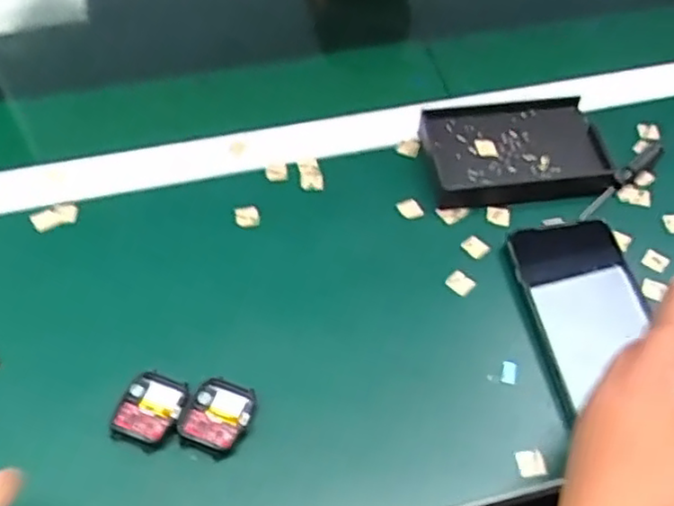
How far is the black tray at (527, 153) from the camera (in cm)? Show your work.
Opposite edges: (429, 160), (603, 145)
Actual span ≈ 14.0 cm
Span in the image = √((603 - 429)² + (160 - 145)²) = 175 px
Focal length ≈ 680 px
Distance from the camera = focal length · actual span / span in the image = 680 · 14.0 / 175 = 54.4 cm
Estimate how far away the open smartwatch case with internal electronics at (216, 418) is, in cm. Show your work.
Opposite edges: (233, 383), (203, 449)
Actual span ≈ 4.4 cm
Span in the image = √((233 - 203)² + (449 - 383)²) = 72 px
Distance from the camera = focal length · actual span / span in the image = 680 · 4.4 / 72 = 41.6 cm
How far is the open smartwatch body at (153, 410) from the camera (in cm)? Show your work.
Opposite edges: (162, 375), (135, 442)
Actual span ≈ 4.4 cm
Span in the image = √((162 - 135)² + (442 - 375)²) = 72 px
Distance from the camera = focal length · actual span / span in the image = 680 · 4.4 / 72 = 41.6 cm
